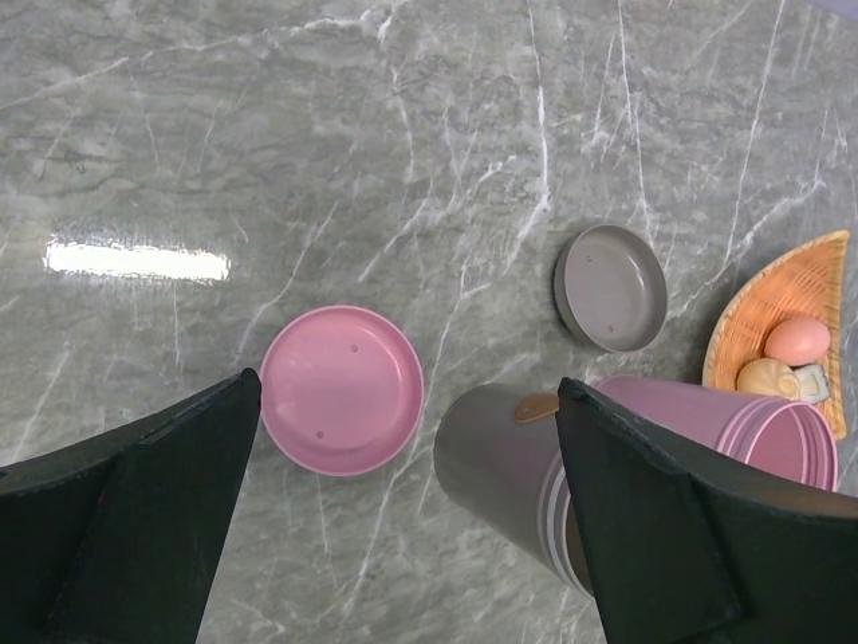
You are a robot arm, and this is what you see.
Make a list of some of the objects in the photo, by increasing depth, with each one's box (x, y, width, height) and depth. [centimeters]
1. gray plastic canister: [434, 384, 156, 210]; 32.1 cm
2. pink round lid: [261, 306, 163, 170]; 36.7 cm
3. purple object: [597, 376, 241, 115]; 38.8 cm
4. beige toy food: [736, 358, 64, 42]; 51.4 cm
5. pink egg: [764, 315, 67, 51]; 52.4 cm
6. orange woven basket: [702, 231, 148, 208]; 53.8 cm

